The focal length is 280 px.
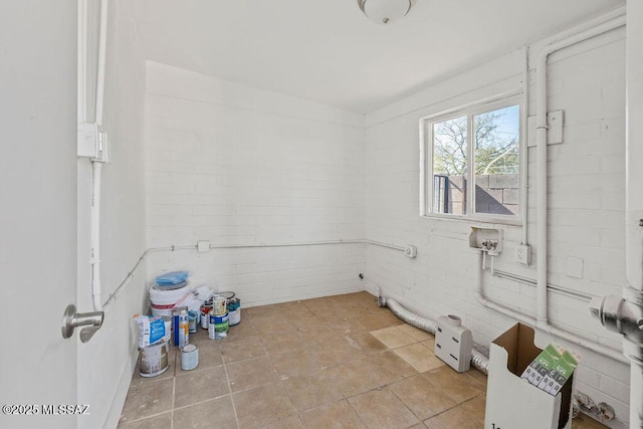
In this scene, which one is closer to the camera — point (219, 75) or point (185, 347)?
point (185, 347)

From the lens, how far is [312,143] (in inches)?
147

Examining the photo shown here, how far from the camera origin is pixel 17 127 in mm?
445

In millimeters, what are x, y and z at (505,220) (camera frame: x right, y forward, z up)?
(1571, 2400, -51)

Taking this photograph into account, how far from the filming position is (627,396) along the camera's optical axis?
1.67 metres

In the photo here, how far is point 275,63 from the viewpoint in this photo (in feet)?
8.91

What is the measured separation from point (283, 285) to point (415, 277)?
162 cm

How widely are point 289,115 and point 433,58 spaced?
1.76 meters

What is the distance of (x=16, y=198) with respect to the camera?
0.44 metres

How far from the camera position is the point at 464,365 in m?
2.23

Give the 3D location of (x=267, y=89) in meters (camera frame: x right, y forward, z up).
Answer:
(-0.65, 3.38, 1.50)

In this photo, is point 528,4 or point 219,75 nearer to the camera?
point 528,4

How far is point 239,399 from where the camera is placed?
1.90 metres

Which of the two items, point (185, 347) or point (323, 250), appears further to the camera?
point (323, 250)

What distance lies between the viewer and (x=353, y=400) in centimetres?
190

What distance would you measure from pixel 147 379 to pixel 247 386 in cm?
76

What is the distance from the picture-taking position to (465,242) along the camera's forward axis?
266 cm

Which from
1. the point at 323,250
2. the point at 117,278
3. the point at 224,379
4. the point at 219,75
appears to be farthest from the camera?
the point at 323,250

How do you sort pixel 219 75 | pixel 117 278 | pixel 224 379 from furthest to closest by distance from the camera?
pixel 219 75
pixel 224 379
pixel 117 278

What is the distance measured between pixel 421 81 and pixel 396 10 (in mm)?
1299

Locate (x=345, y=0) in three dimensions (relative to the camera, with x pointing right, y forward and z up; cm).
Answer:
(15, 183, 139)

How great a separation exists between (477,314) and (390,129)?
2.35m

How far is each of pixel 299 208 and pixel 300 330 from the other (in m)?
1.50
